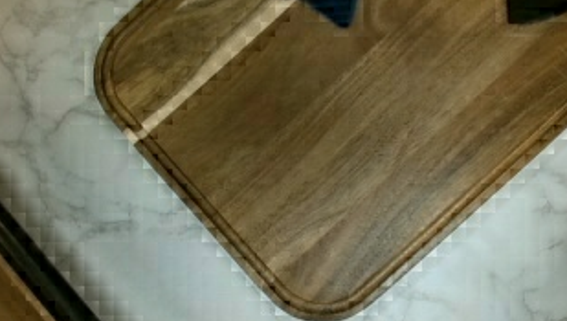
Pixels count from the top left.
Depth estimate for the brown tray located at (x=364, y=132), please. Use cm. The camera is 45.1 centimetres from the brown tray located at (x=364, y=132).
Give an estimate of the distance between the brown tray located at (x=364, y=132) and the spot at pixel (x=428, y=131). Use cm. Around 5.1 centimetres, point to point.
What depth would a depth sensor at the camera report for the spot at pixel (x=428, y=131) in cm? Approximately 44.4 centimetres.
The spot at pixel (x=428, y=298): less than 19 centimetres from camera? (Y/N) N
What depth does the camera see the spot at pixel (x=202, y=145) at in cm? Close to 46.8 centimetres.
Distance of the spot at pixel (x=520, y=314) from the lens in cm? The spot at pixel (x=520, y=314) sits about 43.6 centimetres away.
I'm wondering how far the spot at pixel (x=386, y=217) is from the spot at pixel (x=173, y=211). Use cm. Somewhere around 17.6 centimetres.
